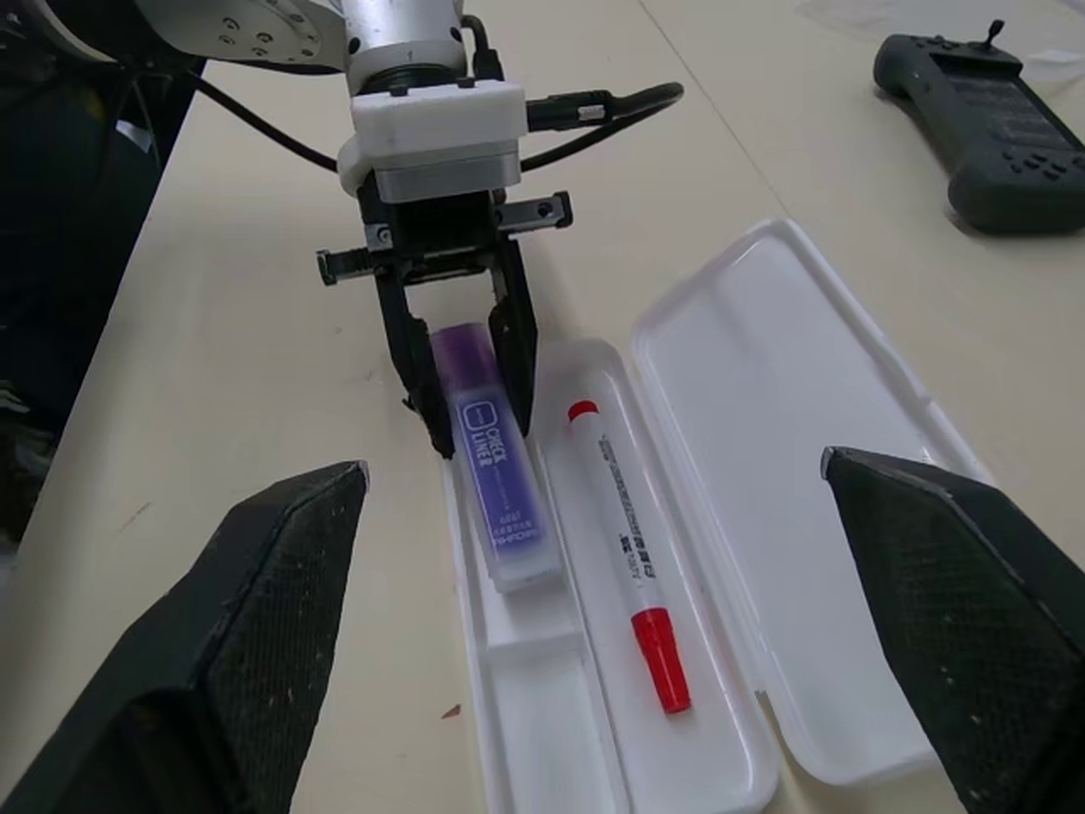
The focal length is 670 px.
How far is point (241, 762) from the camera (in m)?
0.061
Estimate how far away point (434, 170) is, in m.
0.208
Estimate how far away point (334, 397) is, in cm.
31.1
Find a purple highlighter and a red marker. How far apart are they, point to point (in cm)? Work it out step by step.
Purple highlighter: at (521, 551), depth: about 23.5 cm
Red marker: at (628, 546), depth: about 24.6 cm
Offset across the image: about 3.9 cm
Depth offset = 24.6 - 23.5 = 1.1 cm
Straight-line distance = sqrt(offset across the image^2 + depth offset^2) = sqrt(3.9^2 + 1.1^2) = 4.1 cm
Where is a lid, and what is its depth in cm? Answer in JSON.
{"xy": [767, 368], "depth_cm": 25.5}
